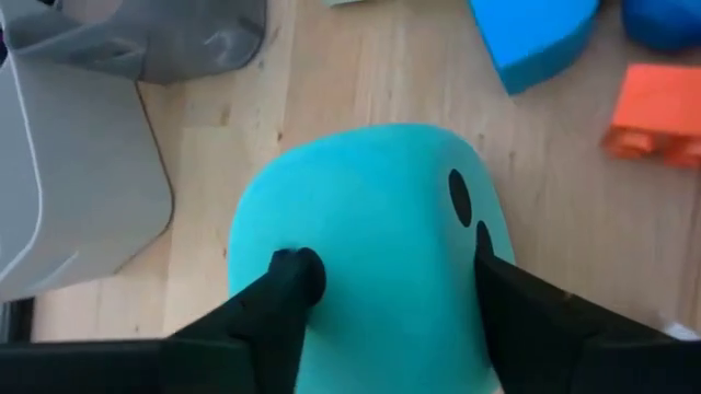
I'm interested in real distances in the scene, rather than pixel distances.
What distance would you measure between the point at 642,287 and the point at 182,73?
25.4cm

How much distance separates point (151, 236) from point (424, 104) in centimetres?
19.9

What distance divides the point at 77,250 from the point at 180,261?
5.6 cm

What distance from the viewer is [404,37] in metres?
0.155

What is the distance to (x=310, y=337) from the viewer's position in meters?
0.095

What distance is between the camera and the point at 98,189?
20.1cm

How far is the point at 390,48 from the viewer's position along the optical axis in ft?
0.518

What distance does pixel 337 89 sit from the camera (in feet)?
0.562

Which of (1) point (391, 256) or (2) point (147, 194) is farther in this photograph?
(2) point (147, 194)

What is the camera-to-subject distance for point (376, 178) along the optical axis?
89mm

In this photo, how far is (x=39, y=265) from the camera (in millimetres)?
205

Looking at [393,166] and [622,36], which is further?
[622,36]

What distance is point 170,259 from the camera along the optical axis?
23.5cm

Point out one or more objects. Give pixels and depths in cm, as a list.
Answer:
- cyan die (368, 257): 8.9 cm

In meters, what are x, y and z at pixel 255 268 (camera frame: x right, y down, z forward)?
(-0.029, 0.020, 0.104)

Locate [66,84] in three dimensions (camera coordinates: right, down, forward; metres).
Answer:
(-0.164, -0.067, 0.200)

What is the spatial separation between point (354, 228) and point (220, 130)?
151mm
